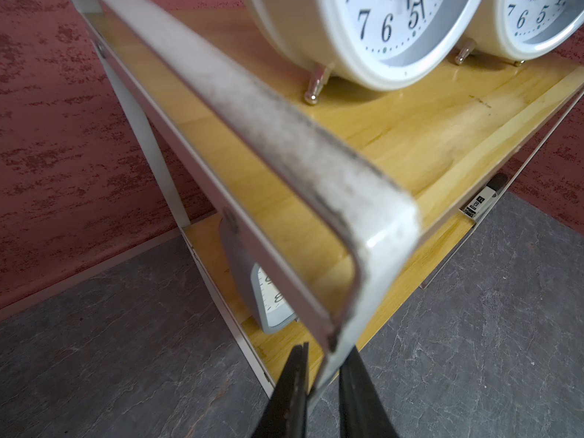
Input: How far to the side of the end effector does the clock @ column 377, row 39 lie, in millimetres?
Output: 19 millimetres to the right
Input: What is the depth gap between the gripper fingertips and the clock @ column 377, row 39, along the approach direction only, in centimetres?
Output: 4.4 centimetres
